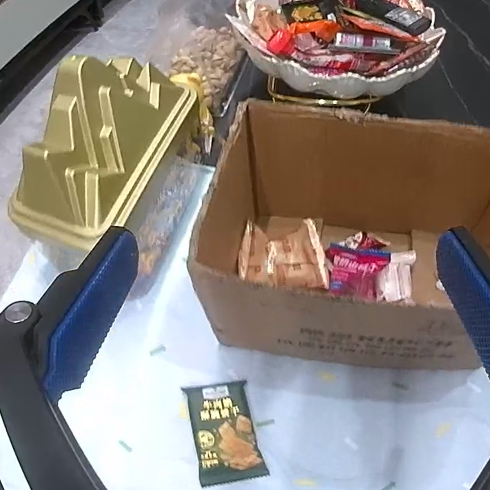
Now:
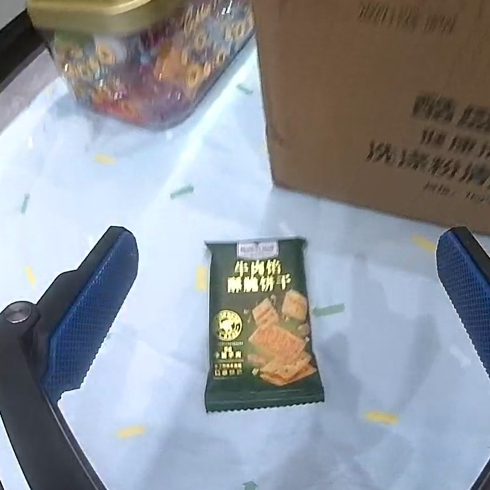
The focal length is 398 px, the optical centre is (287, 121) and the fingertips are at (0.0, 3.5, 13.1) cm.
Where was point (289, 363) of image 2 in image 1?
[245, 457]
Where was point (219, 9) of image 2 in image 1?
[161, 204]
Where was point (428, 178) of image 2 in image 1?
[318, 349]
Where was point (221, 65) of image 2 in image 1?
[168, 241]
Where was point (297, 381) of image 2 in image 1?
[252, 466]
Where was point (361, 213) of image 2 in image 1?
[280, 358]
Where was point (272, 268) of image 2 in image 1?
[227, 404]
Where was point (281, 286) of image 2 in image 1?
[234, 414]
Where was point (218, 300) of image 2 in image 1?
[196, 425]
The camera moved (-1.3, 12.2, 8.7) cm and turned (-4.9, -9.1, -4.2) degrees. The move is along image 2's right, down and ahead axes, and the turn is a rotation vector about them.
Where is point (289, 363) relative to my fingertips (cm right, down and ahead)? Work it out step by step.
Same point in image 1: (245, 457)
Lens distortion: too large to triangulate
Depth ~ 15.2 cm
Right of the camera ~ 0.1 cm
Down from the camera ~ 10.6 cm
Offset = (right, down, depth) - fingertips = (0.1, 10.6, 15.2) - (0.0, 3.5, 13.1) = (0.1, 7.1, 2.1) cm
Would closing now pinch that exact spot? no
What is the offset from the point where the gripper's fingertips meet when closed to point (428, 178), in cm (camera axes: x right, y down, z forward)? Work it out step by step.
Same point in image 1: (318, 349)
Lens distortion: too large to triangulate
Depth ~ 17.7 cm
Right of the camera ~ 6.6 cm
Down from the camera ~ 2.7 cm
Offset = (right, down, depth) - fingertips = (6.6, 2.7, 17.7) - (0.0, 3.5, 13.1) = (6.6, -0.8, 4.6) cm
Would closing now pinch that exact spot? no
